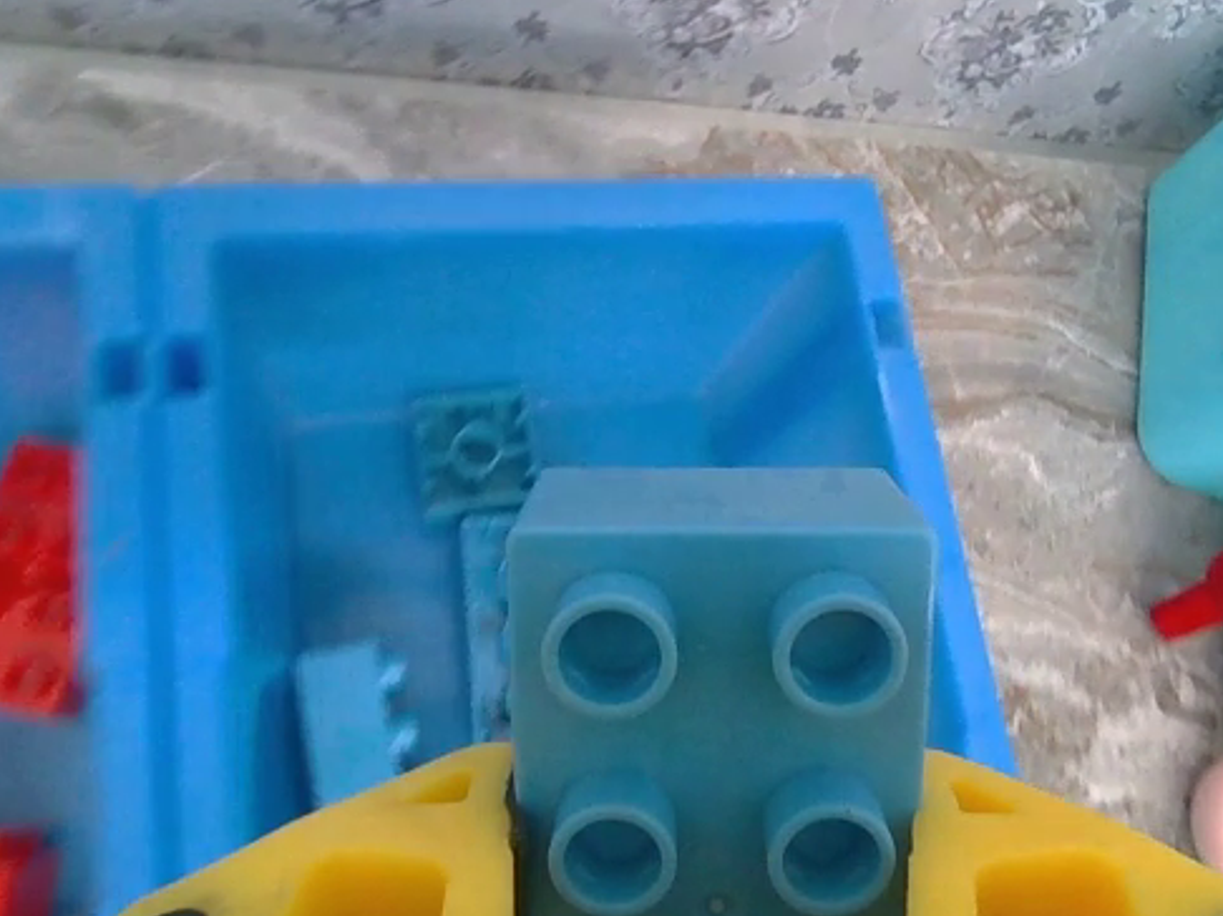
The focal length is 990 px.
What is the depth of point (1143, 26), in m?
0.36
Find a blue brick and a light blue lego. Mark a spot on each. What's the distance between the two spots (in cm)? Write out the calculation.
Blue brick: at (718, 627), depth ≈ 7.5 cm
Light blue lego: at (361, 741), depth ≈ 23.5 cm
Difference across the image ≈ 10.0 cm
Depth difference = 23.5 - 7.5 = 16.0 cm
Straight-line distance = √(difference across the image² + depth difference²) = √(10.0² + 16.0²) = 18.9 cm
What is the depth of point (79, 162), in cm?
29.2
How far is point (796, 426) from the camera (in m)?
0.26
